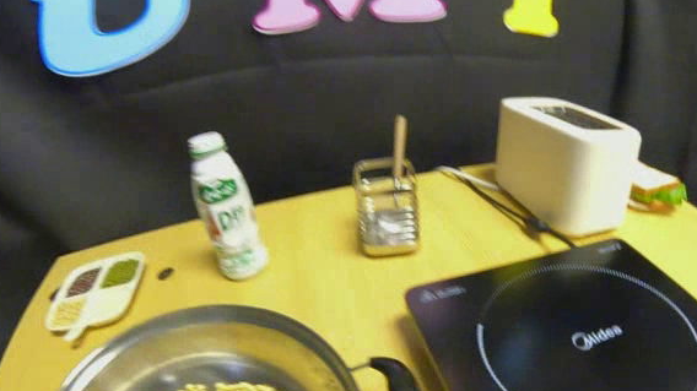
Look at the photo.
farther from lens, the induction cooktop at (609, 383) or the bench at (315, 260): the bench
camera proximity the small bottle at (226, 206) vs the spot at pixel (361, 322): the spot at pixel (361, 322)
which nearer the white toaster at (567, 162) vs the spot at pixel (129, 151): the white toaster at (567, 162)
